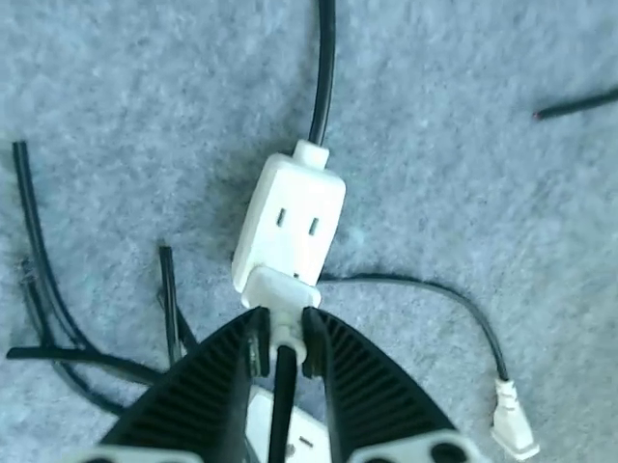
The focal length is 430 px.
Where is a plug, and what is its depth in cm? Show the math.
Location: (512, 431)
Endpoints: (493, 426), (524, 414)
Apparent span = sqrt((524 - 493)**2 + (426 - 414)**2) = 33 px
Real span ~ 1.7 cm
Distance = focal length * real span / apparent span = 430 * 1.7 / 33 = 22.2 cm
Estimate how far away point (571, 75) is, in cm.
17.2
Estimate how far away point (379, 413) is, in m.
0.086
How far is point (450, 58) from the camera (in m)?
0.160
